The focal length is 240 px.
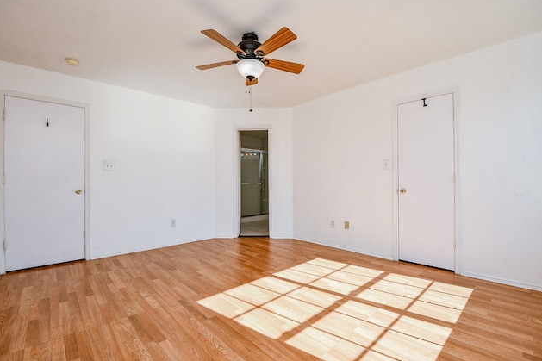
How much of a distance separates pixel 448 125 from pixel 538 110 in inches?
28.4

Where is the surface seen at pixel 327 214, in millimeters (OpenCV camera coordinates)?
(952, 585, 4131)

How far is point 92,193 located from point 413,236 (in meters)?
4.38

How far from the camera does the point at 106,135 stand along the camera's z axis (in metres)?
3.56

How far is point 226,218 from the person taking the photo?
468 cm

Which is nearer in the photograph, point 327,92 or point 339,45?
point 339,45

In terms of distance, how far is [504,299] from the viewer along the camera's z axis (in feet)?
7.17

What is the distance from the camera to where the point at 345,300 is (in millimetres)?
2207

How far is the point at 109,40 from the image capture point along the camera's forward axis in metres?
2.43

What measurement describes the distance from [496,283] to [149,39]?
4.30 m

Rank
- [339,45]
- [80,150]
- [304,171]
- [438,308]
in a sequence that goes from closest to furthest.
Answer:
[438,308] < [339,45] < [80,150] < [304,171]

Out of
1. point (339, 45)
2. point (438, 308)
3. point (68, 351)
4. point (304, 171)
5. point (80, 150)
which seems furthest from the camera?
point (304, 171)

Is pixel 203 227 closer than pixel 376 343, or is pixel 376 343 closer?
pixel 376 343

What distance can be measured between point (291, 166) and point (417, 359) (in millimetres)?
3518

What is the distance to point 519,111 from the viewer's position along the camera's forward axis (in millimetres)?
2444

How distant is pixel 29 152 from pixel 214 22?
2848mm

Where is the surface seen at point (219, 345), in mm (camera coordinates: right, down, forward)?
(-341, 1094, 1615)

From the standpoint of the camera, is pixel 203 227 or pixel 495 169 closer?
pixel 495 169

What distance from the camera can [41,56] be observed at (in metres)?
2.73

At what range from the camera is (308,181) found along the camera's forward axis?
440 cm

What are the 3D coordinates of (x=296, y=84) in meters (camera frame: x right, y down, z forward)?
(0.37, -1.39, 3.51)

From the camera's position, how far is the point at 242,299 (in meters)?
2.24

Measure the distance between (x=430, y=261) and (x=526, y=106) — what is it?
1.92 m
